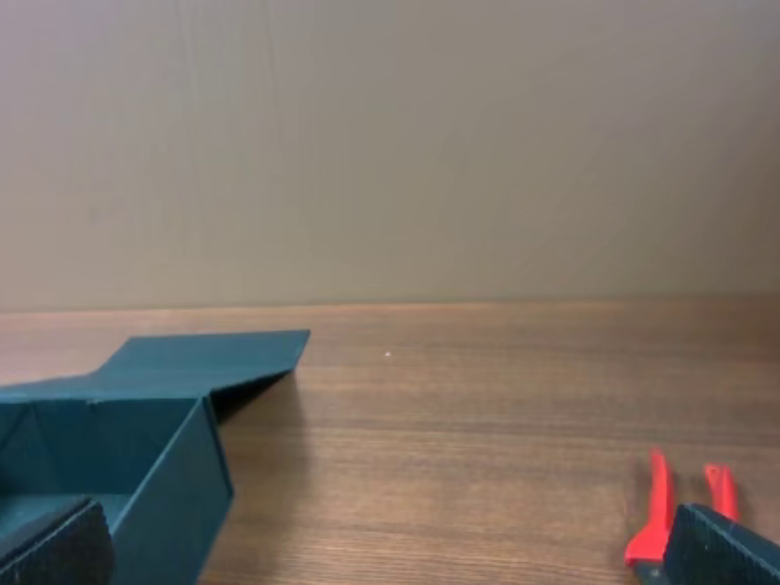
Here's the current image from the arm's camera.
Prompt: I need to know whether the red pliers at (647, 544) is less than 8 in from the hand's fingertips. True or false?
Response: False.

